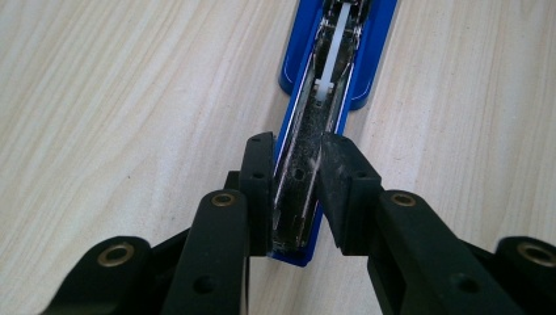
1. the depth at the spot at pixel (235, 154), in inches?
5.8 in
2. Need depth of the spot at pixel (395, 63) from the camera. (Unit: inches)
6.4 in
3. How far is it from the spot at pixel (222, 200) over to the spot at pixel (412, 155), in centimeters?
11.2 cm
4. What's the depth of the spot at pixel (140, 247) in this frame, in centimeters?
6.0 cm
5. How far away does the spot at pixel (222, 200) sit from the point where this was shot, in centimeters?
7.4 cm
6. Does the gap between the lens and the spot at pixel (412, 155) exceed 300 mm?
no
